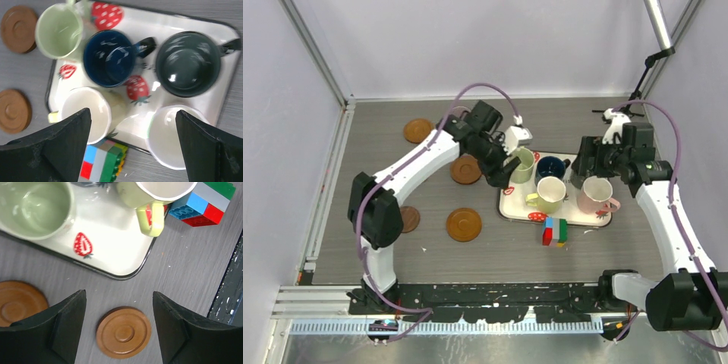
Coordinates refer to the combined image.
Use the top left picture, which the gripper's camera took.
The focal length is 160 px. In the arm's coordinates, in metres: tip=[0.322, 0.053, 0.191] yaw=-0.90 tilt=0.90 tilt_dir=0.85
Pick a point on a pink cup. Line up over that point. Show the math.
Pink cup: at (169, 138)
Where the gripper would land: (154, 102)
Offset right in the picture: about 0.030 m
Offset up in the picture: about -0.048 m
Picture right, in the arm's axes = (cos(yaw), sin(yaw)) = (cos(-0.90), sin(-0.90)) = (0.622, -0.783)
Picture up, in the arm's axes = (-sin(yaw), cos(yaw)) = (0.783, 0.622)
Move = offset right * picture right + offset up * picture up = 0.030 * (0.622, -0.783) + (-0.048) * (0.783, 0.622) = (-0.019, -0.053) m
Target = tip + move = (0.322, 0.053) + (-0.019, -0.053) = (0.303, 0.000) m
Distance to move = sqrt((-0.019)^2 + (-0.053)^2) = 0.056 m
Lined up before the move (within 0.02 m)? 0.056 >= 0.02, so no
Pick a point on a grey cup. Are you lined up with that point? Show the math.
Grey cup: at (187, 62)
Where the gripper would land: (154, 102)
Offset right in the picture: about 0.062 m
Offset up in the picture: about 0.073 m
Picture right, in the arm's axes = (cos(yaw), sin(yaw)) = (cos(-0.90), sin(-0.90)) = (0.622, -0.783)
Picture up, in the arm's axes = (-sin(yaw), cos(yaw)) = (0.783, 0.622)
Move = offset right * picture right + offset up * picture up = 0.062 * (0.622, -0.783) + 0.073 * (0.783, 0.622) = (0.096, -0.003) m
Target = tip + move = (0.322, 0.053) + (0.096, -0.003) = (0.418, 0.050) m
Distance to move = sqrt(0.096^2 + (-0.003)^2) = 0.096 m
Lined up (within 0.02 m)? 0.096 >= 0.02, so no
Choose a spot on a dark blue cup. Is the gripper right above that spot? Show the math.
Dark blue cup: at (110, 57)
Where the gripper would land: (154, 102)
Offset right in the picture: about -0.081 m
Offset up in the picture: about 0.089 m
Picture right, in the arm's axes = (cos(yaw), sin(yaw)) = (cos(-0.90), sin(-0.90)) = (0.622, -0.783)
Picture up, in the arm's axes = (-sin(yaw), cos(yaw)) = (0.783, 0.622)
Move = offset right * picture right + offset up * picture up = -0.081 * (0.622, -0.783) + 0.089 * (0.783, 0.622) = (0.019, 0.119) m
Target = tip + move = (0.322, 0.053) + (0.019, 0.119) = (0.341, 0.172) m
Distance to move = sqrt(0.019^2 + 0.119^2) = 0.121 m
Lined up (within 0.02 m)? 0.121 >= 0.02, so no
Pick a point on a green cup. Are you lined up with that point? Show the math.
Green cup: at (59, 30)
Where the gripper would land: (154, 102)
Offset right in the picture: about -0.171 m
Offset up in the picture: about 0.136 m
Picture right, in the arm's axes = (cos(yaw), sin(yaw)) = (cos(-0.90), sin(-0.90)) = (0.622, -0.783)
Picture up, in the arm's axes = (-sin(yaw), cos(yaw)) = (0.783, 0.622)
Move = offset right * picture right + offset up * picture up = -0.171 * (0.622, -0.783) + 0.136 * (0.783, 0.622) = (0.000, 0.218) m
Target = tip + move = (0.322, 0.053) + (0.000, 0.218) = (0.322, 0.271) m
Distance to move = sqrt(0.000^2 + 0.218^2) = 0.218 m
Lined up (within 0.02 m)? 0.218 >= 0.02, so no
